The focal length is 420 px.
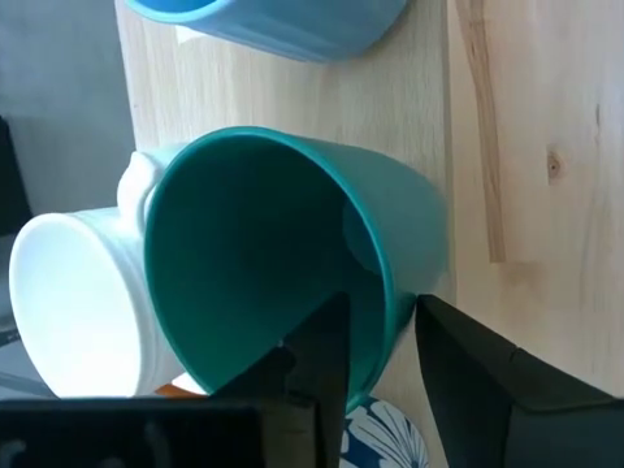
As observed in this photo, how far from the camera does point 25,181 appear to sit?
217.4 cm

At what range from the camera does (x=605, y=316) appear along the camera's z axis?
0.276 m

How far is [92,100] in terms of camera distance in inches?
70.39

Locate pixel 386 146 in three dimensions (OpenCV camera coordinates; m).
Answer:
(0.034, -0.040, 0.190)

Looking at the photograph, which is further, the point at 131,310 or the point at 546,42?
the point at 546,42

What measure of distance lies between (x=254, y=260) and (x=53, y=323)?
0.102 m

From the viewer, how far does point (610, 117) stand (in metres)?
0.256

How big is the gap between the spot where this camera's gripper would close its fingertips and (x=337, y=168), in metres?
0.040

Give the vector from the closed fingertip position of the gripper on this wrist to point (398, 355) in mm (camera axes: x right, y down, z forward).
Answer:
(24, 40, 96)

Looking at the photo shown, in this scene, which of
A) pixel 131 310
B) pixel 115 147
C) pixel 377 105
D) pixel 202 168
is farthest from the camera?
pixel 115 147

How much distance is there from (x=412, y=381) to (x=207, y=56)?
0.202 meters

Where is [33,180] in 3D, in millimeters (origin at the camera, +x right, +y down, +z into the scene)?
(-1341, -260, 2131)

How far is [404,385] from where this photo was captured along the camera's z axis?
0.205 meters

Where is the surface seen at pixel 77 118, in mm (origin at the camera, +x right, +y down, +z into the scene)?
(-994, -489, 1867)

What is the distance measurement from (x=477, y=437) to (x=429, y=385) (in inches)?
1.00

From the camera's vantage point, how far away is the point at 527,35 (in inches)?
10.79

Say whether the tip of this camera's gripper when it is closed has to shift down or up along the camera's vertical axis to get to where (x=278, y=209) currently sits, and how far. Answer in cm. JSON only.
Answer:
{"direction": "up", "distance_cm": 2.9}

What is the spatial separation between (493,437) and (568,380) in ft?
0.047

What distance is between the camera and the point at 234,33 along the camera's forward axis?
0.435 feet

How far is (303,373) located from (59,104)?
2.230 metres

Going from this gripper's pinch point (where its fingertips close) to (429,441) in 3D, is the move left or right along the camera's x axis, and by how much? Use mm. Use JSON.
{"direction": "right", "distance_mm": 39}

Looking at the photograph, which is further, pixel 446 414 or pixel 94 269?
pixel 94 269

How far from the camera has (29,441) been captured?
3.7cm

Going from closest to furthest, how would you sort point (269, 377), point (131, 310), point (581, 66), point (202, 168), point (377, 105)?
point (269, 377), point (202, 168), point (131, 310), point (377, 105), point (581, 66)

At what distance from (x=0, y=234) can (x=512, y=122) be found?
2460 millimetres

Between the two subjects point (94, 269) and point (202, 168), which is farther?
point (94, 269)

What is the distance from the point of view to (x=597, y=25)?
0.828ft
